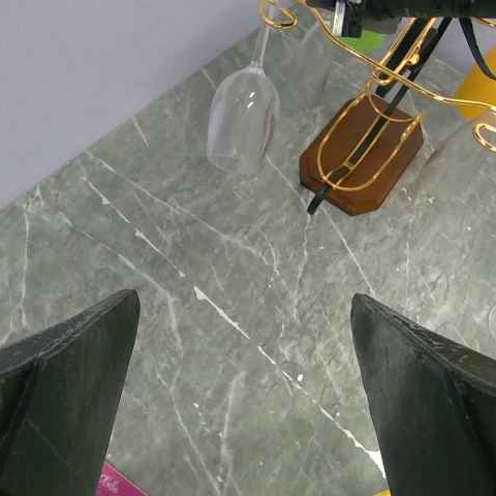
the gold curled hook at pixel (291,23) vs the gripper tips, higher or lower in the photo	Higher
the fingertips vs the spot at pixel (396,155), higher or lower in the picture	Lower
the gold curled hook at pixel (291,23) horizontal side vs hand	Right
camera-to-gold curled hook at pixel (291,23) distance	13.9 inches
